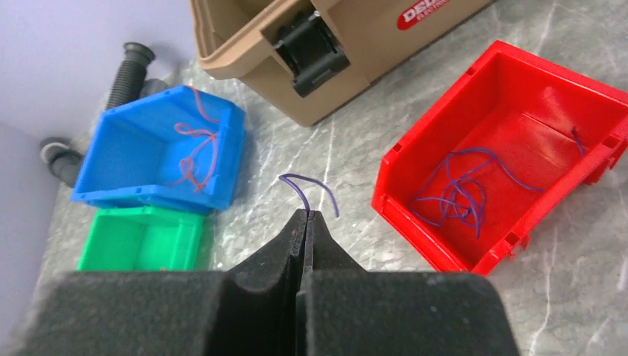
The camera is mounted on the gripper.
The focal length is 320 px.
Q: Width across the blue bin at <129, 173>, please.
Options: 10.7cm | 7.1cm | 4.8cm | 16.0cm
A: 16.0cm
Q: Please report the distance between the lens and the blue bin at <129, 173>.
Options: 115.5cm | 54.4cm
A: 54.4cm
